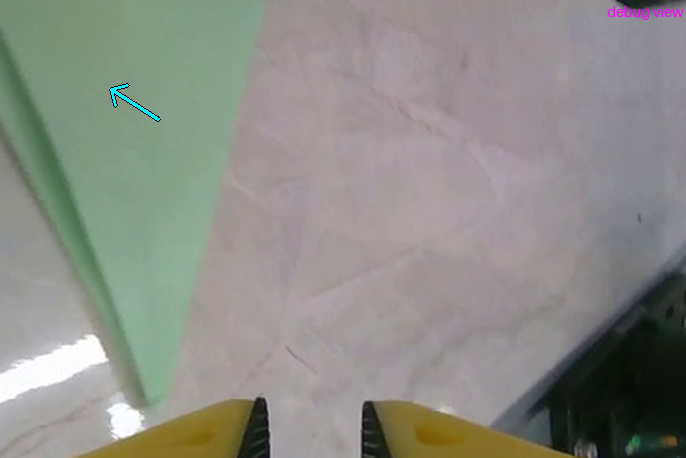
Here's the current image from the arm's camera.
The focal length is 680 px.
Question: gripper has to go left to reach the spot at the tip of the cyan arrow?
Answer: Yes

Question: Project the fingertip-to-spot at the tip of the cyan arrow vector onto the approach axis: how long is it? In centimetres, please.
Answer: Roughly 8.7 centimeters

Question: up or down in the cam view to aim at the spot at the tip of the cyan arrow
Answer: Up

